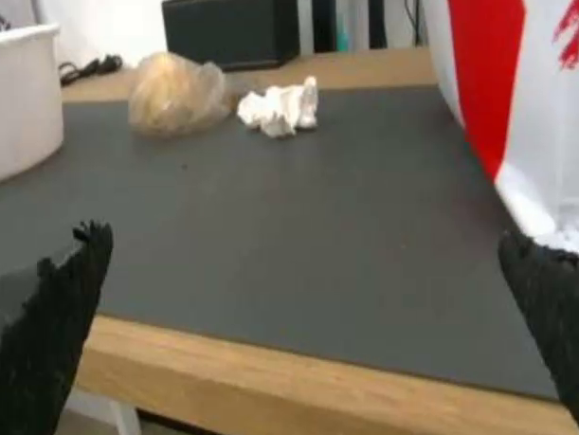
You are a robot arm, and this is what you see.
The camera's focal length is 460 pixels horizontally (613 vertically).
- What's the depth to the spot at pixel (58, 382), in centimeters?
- 8.9 centimeters.
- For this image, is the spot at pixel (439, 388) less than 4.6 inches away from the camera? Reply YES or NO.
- NO.
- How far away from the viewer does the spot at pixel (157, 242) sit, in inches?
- 10.7 inches.
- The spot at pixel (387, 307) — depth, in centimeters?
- 20.5 centimeters.
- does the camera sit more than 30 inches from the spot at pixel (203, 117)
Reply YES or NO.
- NO.
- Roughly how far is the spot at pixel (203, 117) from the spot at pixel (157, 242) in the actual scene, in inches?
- 8.4 inches.
